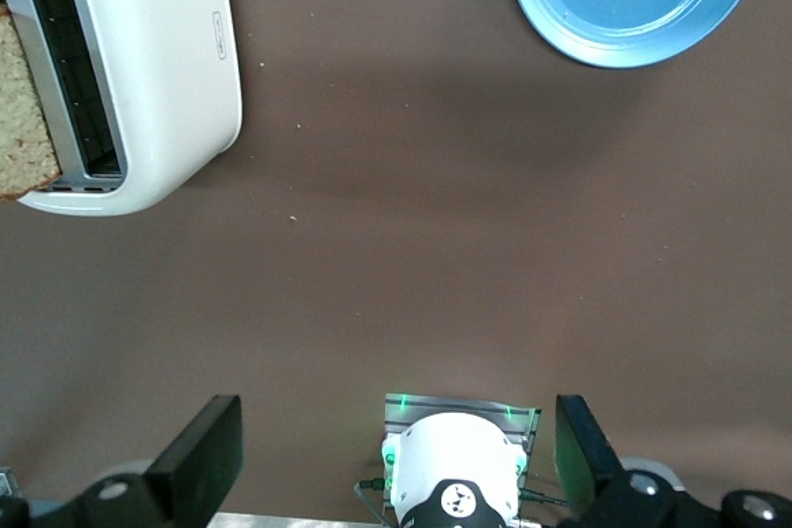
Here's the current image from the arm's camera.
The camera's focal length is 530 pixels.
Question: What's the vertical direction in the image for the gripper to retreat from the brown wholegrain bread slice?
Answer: down

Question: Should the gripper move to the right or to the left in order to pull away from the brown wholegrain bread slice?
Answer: right

